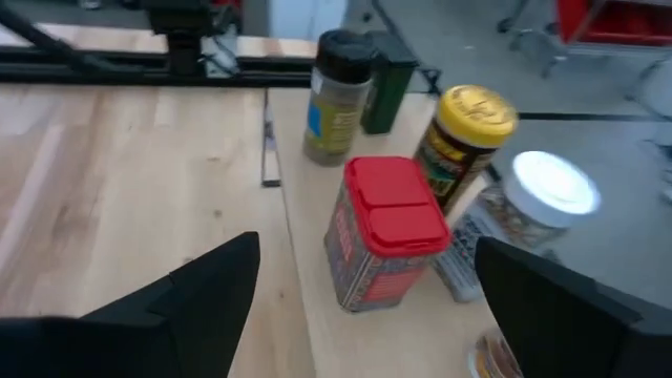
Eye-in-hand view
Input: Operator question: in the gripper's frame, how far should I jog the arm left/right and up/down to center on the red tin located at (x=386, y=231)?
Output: 0.014 m right and 0.022 m down
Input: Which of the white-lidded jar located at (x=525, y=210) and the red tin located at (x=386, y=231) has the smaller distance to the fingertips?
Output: The red tin
